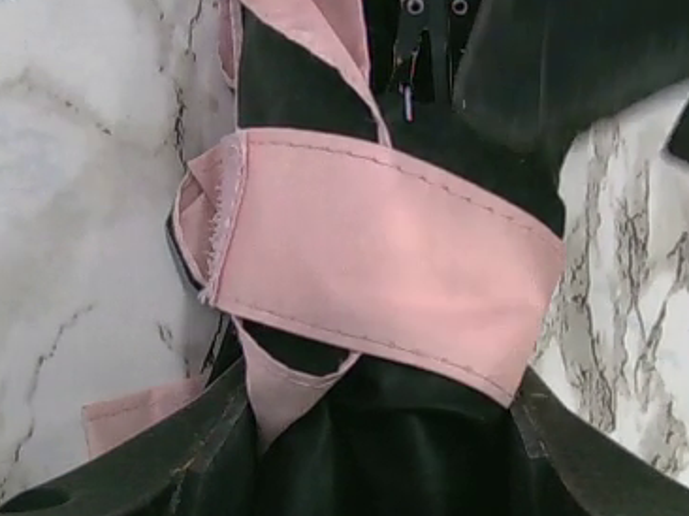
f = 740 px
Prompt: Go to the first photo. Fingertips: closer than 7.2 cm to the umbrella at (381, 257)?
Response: yes

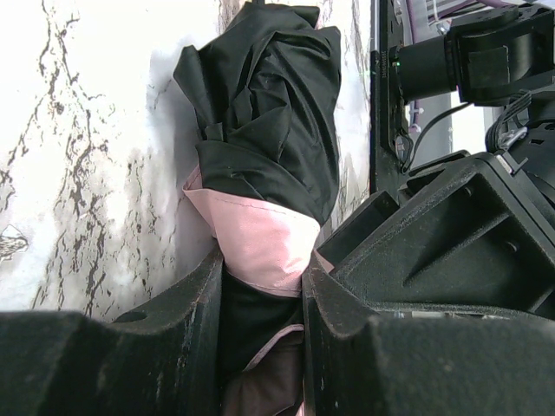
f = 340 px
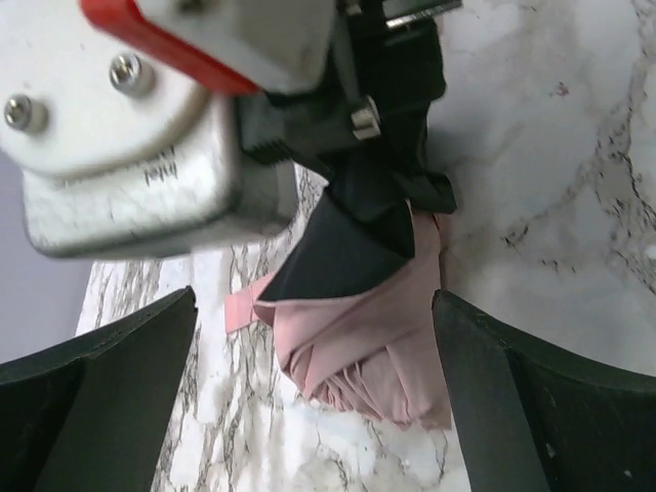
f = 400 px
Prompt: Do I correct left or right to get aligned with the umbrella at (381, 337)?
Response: Right, no doubt.

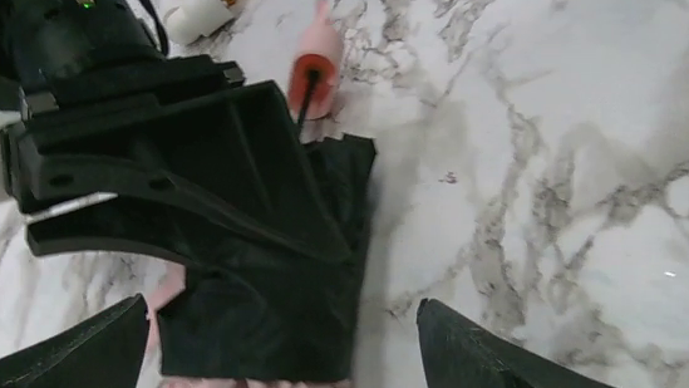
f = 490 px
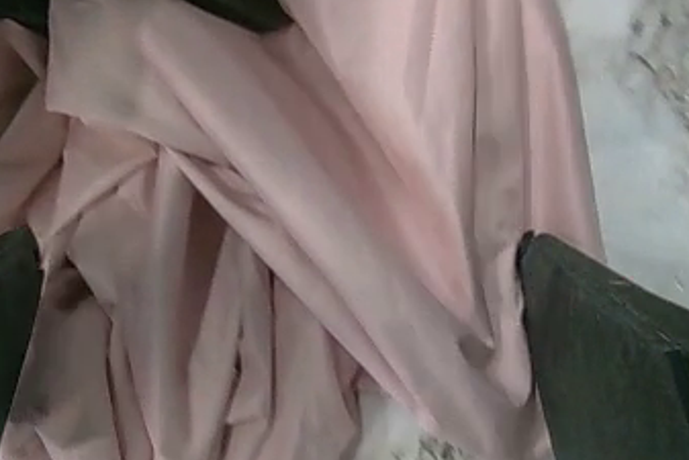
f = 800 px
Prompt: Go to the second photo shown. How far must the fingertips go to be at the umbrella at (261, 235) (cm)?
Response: Approximately 3.9 cm.

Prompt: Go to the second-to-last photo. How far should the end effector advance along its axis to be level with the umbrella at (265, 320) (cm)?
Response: The umbrella at (265, 320) is 1.2 cm ahead.

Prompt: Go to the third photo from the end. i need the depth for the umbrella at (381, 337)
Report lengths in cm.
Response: Around 16.1 cm.

